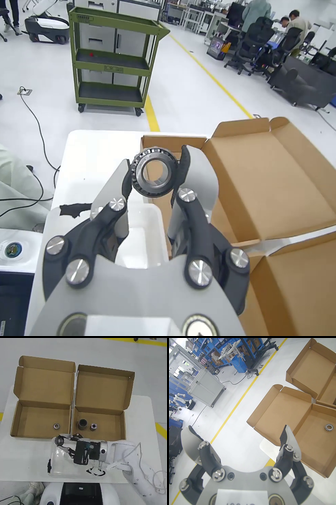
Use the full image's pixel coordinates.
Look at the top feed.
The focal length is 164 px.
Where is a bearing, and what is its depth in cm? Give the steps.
Position in the image: (151, 188)
Edge pixels: (149, 197), (157, 147)
Span in the image = √((157 - 149)² + (197 - 147)²) = 51 px
True span ≈ 3.8 cm
Depth = focal length · true span / span in the image = 164 · 3.8 / 51 = 12.2 cm
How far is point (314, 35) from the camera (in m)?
2.674
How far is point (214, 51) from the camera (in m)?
3.637
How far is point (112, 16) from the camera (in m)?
1.216
